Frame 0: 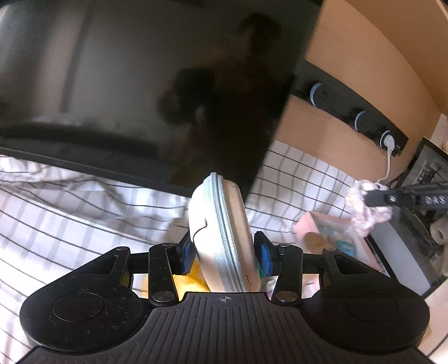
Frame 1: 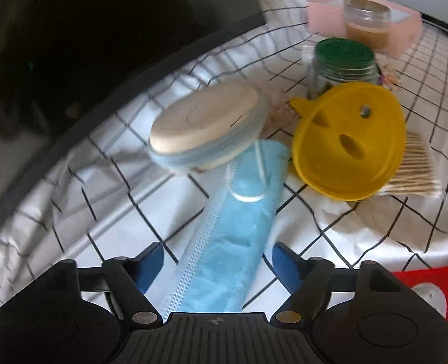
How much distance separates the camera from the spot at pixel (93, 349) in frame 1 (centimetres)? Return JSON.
{"result_cm": 4.2}

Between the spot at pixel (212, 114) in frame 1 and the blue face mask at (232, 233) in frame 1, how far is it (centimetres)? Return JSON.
{"result_cm": 8.0}

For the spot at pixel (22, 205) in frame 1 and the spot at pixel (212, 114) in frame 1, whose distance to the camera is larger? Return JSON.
{"result": "spot at pixel (22, 205) in frame 1"}

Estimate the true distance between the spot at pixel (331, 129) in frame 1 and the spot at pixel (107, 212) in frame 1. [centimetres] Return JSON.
{"result_cm": 19.4}

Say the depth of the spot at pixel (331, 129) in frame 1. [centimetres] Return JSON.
{"result_cm": 18.2}

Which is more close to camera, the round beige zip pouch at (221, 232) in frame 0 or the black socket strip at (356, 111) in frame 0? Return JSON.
{"result": "round beige zip pouch"}

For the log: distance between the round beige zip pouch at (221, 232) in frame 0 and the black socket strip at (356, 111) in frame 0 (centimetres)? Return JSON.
{"result_cm": 47.6}

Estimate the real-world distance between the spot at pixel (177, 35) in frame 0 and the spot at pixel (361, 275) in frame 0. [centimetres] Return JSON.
{"result_cm": 31.4}

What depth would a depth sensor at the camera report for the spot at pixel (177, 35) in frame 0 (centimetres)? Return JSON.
{"result_cm": 22.3}

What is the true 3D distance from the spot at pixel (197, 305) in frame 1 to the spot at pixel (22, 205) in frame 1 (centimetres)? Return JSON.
{"result_cm": 21.5}

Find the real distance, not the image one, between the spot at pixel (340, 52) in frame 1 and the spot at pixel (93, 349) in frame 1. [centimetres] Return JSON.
{"result_cm": 26.4}

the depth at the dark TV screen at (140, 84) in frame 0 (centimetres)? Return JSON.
{"result_cm": 24.8}

